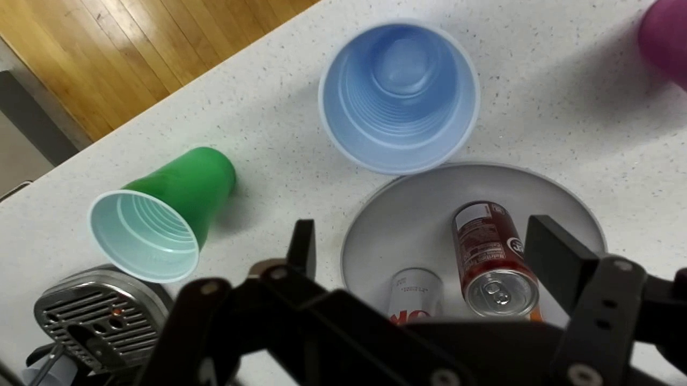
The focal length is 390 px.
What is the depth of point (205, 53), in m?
1.244
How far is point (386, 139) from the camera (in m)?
0.275
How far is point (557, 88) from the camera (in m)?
0.319
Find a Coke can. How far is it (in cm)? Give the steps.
Position in the image: (416, 295)
Endpoints: (389, 295), (441, 297)
Size in pixels = sqrt((441 - 389)^2 + (297 - 295)^2) = 52 px
Actual size: about 5.4 cm
Depth = focal length * actual size / size in pixels = 390 * 5.4 / 52 = 40.5 cm
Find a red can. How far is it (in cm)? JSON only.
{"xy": [485, 247], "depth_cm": 31.3}
